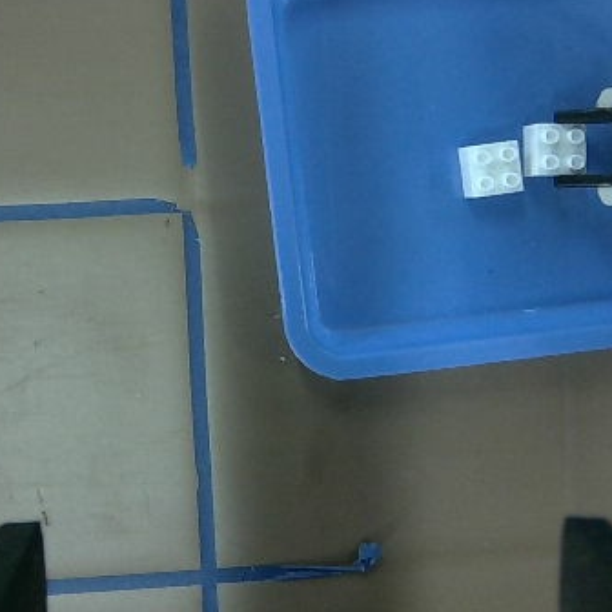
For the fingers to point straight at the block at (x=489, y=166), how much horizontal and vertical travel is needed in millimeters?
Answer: 137 millimetres right, then 53 millimetres up
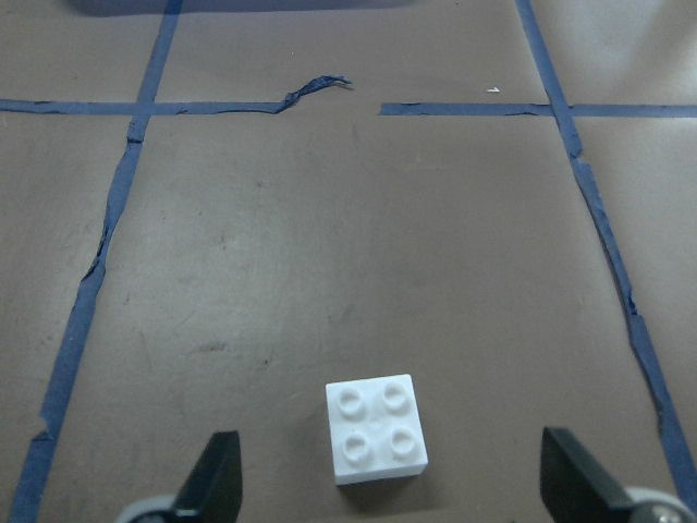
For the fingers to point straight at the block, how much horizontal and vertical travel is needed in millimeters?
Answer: 2 millimetres left, then 5 millimetres down
